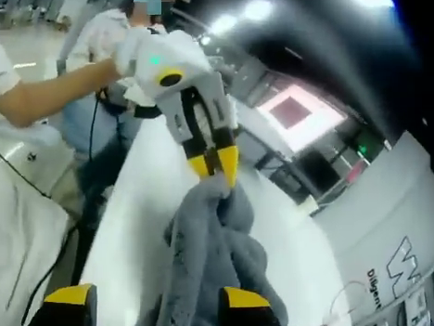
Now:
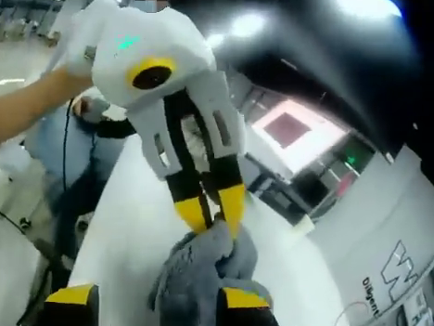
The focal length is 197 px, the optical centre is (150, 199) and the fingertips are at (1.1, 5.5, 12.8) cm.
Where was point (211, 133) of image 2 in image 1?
[211, 113]
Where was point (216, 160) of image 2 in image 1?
[215, 130]
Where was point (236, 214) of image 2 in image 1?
[232, 167]
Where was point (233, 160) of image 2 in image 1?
[226, 130]
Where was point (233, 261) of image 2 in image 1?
[232, 210]
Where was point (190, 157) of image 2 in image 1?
[198, 129]
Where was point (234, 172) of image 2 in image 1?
[227, 138]
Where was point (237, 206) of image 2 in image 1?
[232, 161]
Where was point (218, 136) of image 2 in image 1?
[216, 115]
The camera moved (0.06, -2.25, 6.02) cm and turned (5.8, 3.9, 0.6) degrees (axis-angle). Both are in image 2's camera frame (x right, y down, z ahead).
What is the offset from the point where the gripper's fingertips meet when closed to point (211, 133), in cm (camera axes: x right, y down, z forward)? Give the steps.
Same point in image 1: (211, 113)
Lens distortion: too large to triangulate
Depth ≈ 13.6 cm
Right of the camera ≈ 4.6 cm
Down from the camera ≈ -4.9 cm
From the fingertips = (right, down, depth) − fingertips = (4.6, -4.9, 13.6) − (1.1, 5.5, 12.8) = (3.5, -10.4, 0.8) cm
Between the fingers? no
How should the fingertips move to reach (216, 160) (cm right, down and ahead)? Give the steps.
Same point in image 1: (215, 130)
Lens distortion: too large to triangulate
Depth ≈ 14.2 cm
Right of the camera ≈ 5.0 cm
Down from the camera ≈ -3.0 cm
From the fingertips = (right, down, depth) − fingertips = (5.0, -3.0, 14.2) − (1.1, 5.5, 12.8) = (3.9, -8.5, 1.4) cm
Between the fingers? no
